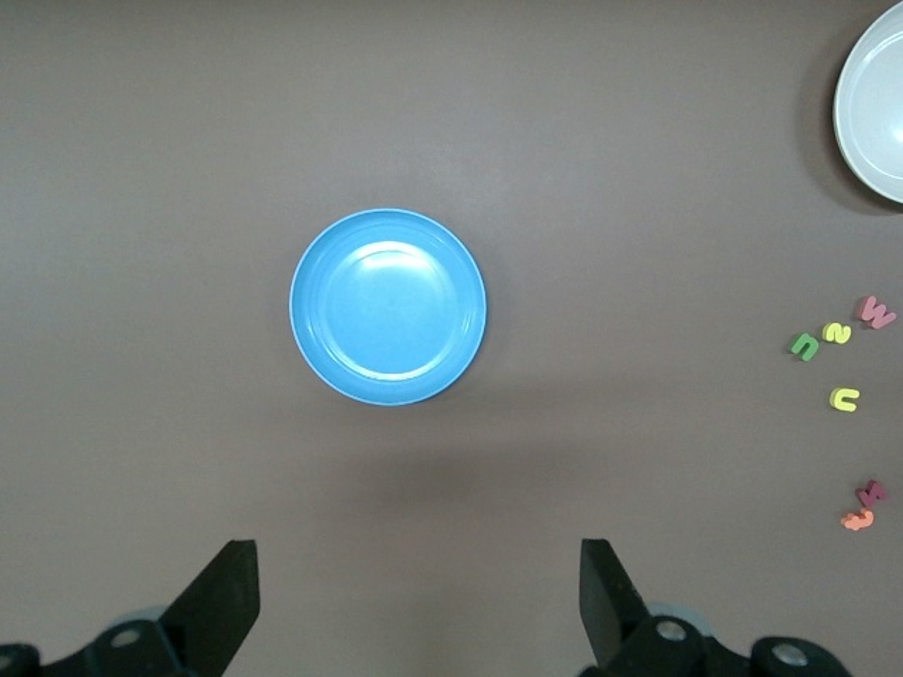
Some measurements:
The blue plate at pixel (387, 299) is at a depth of 56.1 centimeters.
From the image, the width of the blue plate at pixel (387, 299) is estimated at 19.8 centimeters.
